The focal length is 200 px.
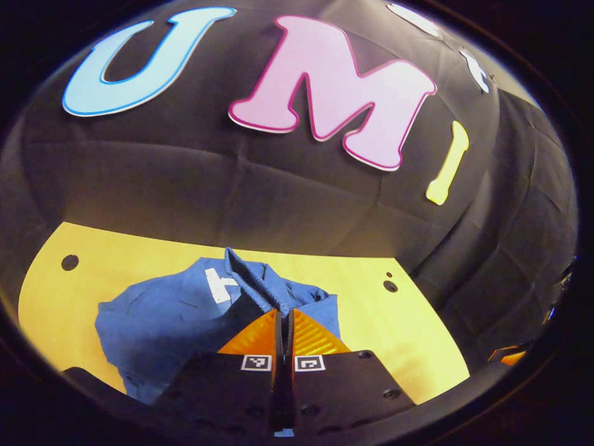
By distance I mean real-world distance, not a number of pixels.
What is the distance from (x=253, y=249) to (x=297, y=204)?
0.527 feet

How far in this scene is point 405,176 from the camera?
34.7cm

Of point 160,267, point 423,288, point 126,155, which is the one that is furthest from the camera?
point 423,288

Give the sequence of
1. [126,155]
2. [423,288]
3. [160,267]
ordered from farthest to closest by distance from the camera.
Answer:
[423,288] → [160,267] → [126,155]

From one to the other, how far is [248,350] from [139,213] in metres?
0.417

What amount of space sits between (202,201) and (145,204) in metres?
0.134

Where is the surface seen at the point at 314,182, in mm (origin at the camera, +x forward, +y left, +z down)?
(336, -30, -80)

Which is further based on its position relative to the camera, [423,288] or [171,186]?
[423,288]

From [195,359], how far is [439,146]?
1.619ft

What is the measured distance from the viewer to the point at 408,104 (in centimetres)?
25.2

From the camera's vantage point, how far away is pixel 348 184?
0.344 m

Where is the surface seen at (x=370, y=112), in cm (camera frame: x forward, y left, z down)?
(26.3, -12.4, -20.6)

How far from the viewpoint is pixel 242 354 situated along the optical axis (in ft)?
0.220

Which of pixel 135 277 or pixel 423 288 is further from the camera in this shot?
pixel 423 288

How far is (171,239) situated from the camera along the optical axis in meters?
0.389

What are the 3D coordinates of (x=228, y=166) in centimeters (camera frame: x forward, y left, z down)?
(30.0, 11.2, -10.7)

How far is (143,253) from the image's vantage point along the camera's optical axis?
33.4 centimetres

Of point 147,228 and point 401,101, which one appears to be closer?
point 401,101

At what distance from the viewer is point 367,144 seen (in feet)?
0.989

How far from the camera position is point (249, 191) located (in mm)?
337

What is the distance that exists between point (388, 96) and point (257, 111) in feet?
0.733

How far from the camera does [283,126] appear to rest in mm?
268

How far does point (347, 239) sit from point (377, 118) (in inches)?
11.90
